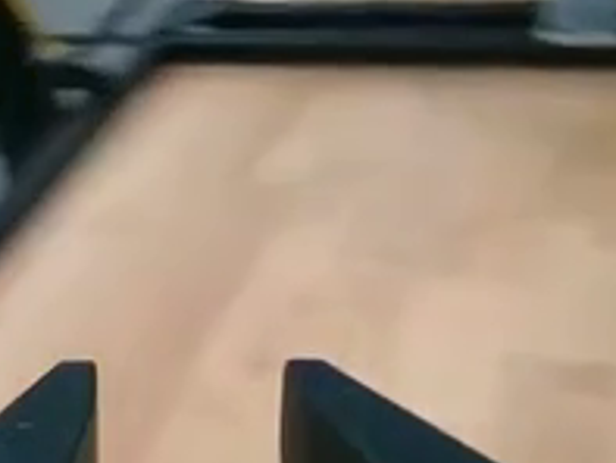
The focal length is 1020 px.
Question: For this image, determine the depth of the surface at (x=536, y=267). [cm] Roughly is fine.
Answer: 56 centimeters

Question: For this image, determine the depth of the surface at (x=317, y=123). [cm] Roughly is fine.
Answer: 71 centimeters

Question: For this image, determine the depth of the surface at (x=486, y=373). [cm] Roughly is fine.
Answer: 50 centimeters

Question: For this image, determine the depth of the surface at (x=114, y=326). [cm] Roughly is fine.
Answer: 55 centimeters

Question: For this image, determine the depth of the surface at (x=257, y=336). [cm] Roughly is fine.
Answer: 54 centimeters

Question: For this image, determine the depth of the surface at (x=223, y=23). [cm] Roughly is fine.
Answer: 83 centimeters

